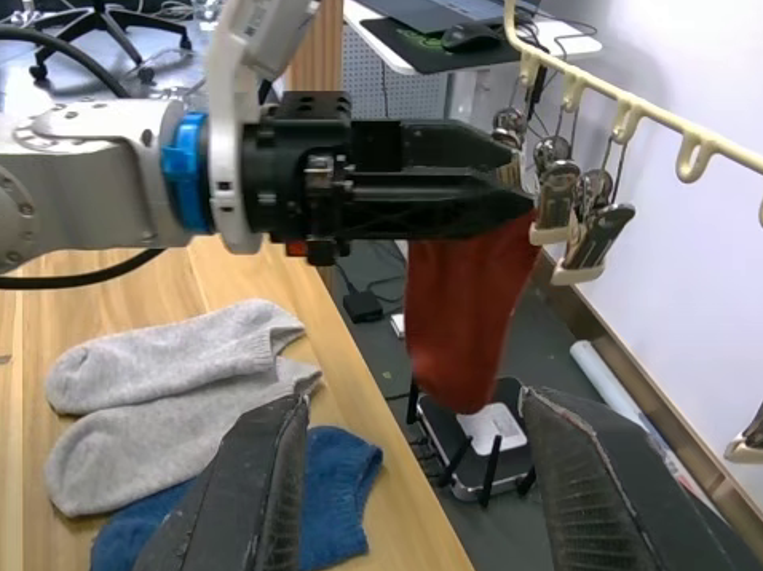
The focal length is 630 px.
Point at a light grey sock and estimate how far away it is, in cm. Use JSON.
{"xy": [150, 362], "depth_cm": 46.4}
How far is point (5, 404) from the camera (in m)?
0.44
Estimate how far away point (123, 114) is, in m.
0.25
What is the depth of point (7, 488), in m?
0.39
